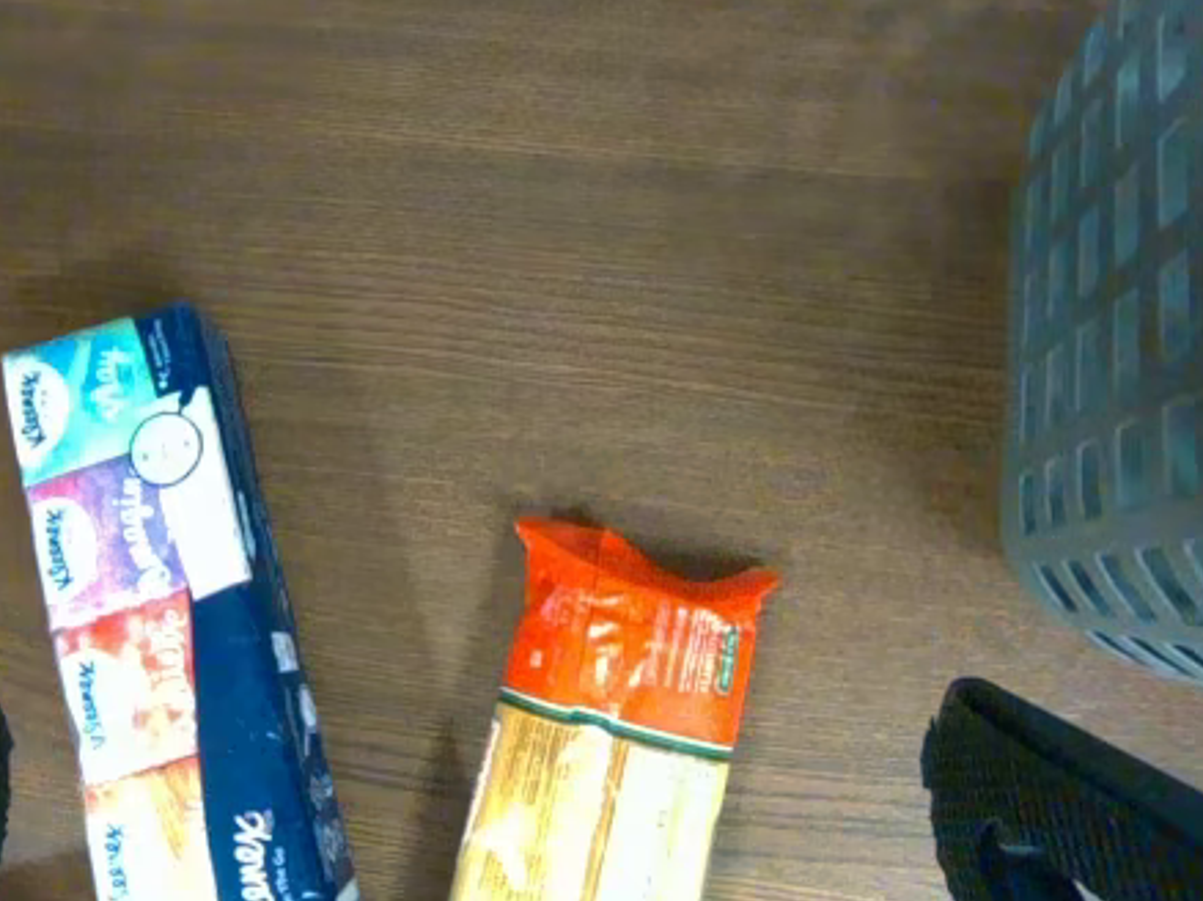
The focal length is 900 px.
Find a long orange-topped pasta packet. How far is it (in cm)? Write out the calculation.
Location: (597, 797)
Opposite edges: (494, 714), (727, 756)
Apparent size = sqrt((727 - 494)^2 + (756 - 714)^2) = 237 px
Physical size: about 8.1 cm
Depth = focal length * physical size / apparent size = 900 * 8.1 / 237 = 30.8 cm
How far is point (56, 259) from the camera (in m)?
0.409
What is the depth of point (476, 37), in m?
0.414
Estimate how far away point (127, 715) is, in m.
0.300
